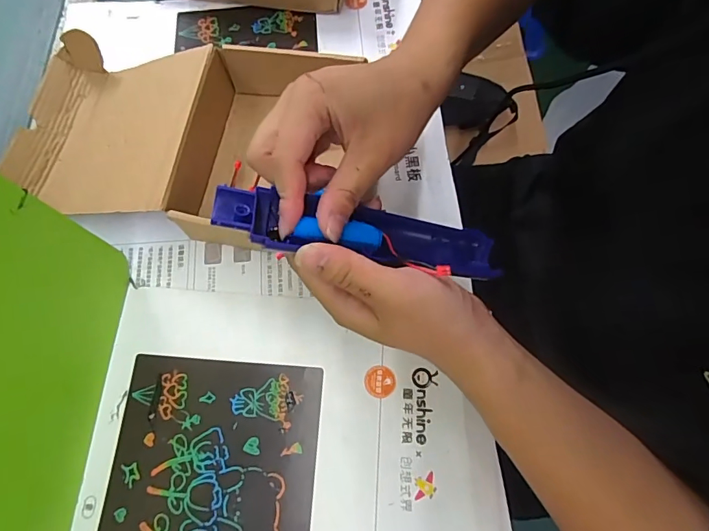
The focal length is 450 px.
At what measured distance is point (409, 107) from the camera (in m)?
0.251

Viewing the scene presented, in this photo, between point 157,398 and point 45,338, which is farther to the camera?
point 45,338

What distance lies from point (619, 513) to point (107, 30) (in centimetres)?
58.7

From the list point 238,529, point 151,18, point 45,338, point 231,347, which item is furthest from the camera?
point 151,18

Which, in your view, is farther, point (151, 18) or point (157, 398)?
point (151, 18)

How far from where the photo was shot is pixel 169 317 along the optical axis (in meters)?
0.356

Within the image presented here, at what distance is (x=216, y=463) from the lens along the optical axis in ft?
1.057

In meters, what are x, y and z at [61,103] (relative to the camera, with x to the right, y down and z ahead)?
(-0.274, -0.151, 0.406)

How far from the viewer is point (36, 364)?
0.386 m

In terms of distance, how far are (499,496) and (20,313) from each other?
419mm

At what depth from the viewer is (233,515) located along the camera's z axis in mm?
311

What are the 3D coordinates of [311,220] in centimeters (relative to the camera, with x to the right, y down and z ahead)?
(-2.5, -2.5, 25.3)

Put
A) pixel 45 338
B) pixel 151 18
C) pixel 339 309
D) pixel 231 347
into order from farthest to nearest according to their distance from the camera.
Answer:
1. pixel 151 18
2. pixel 45 338
3. pixel 231 347
4. pixel 339 309

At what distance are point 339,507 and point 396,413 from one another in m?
0.074

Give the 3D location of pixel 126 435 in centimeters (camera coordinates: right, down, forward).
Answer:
(-16.7, 12.4, 32.6)

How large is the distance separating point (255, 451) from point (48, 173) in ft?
0.979

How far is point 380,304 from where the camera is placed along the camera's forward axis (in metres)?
0.232

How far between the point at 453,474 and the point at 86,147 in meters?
0.402

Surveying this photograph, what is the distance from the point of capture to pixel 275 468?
1.058ft

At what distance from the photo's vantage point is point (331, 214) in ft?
0.798

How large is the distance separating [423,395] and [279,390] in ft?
0.349

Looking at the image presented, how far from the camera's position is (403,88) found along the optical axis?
24.8cm

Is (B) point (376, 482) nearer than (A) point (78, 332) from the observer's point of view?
Yes
